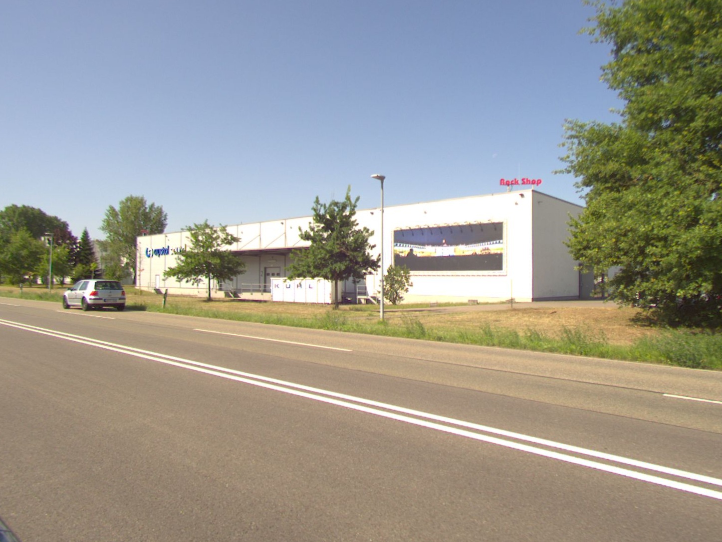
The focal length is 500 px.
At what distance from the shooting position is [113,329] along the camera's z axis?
14287 millimetres

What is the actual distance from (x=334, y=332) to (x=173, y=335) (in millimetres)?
4521

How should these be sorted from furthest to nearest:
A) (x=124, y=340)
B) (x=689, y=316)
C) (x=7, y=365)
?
(x=689, y=316)
(x=124, y=340)
(x=7, y=365)

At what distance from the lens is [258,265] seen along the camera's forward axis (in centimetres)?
6264

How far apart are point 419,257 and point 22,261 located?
6015 cm

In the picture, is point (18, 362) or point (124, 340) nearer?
point (18, 362)

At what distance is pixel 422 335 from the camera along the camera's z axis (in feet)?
43.3

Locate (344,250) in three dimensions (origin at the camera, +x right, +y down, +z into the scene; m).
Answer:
(-0.89, -1.13, 27.31)

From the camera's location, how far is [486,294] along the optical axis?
40861 mm

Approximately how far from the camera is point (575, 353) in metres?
10.3

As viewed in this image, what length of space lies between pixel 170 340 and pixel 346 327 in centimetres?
549

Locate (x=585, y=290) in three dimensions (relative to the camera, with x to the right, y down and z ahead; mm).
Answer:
(20829, 1741, 45855)

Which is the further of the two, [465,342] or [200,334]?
[200,334]

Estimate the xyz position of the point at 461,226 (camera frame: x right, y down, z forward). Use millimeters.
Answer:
(8672, -3773, 42573)

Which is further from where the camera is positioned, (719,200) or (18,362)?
(719,200)

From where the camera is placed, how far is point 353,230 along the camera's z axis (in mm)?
27630

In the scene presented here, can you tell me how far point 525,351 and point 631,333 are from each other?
769 cm

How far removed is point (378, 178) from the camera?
1821cm

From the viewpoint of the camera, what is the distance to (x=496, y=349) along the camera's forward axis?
11168mm

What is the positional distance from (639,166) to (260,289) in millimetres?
48214

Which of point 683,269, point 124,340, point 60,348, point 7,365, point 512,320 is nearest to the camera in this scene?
point 7,365

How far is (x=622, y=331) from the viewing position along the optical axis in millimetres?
17027

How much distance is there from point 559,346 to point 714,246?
506 cm
